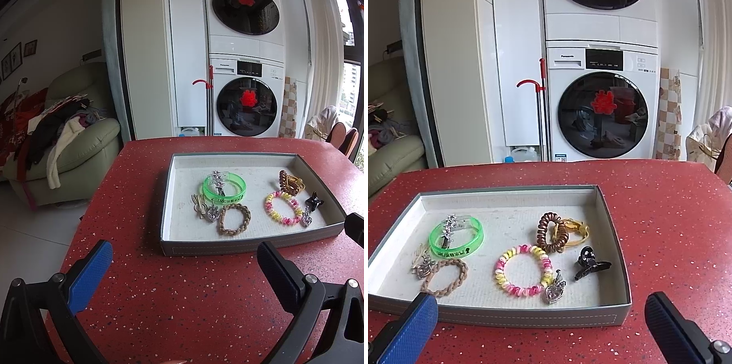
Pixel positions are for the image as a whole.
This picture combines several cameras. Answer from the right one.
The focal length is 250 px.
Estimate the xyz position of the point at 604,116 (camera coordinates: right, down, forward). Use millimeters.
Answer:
(290, -359, 1284)

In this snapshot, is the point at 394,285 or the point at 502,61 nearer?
the point at 394,285

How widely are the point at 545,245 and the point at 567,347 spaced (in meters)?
0.127

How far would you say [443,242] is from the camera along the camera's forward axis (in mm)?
287

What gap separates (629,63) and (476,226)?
1.189 meters

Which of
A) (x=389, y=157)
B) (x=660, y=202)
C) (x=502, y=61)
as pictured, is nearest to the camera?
(x=660, y=202)

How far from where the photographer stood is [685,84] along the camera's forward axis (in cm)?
129.4

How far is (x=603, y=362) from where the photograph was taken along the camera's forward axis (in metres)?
0.163

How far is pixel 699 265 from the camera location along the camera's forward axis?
25.2cm

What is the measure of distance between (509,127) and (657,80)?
0.870m

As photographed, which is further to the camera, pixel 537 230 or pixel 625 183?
pixel 625 183

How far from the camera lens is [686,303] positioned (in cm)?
20.7

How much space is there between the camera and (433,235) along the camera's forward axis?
298mm

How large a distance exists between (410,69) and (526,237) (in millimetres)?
1088

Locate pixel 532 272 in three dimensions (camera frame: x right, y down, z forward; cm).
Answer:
(-1.9, 9.8, 25.4)

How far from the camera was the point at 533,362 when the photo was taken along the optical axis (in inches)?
6.52

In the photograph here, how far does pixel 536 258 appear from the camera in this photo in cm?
27.3
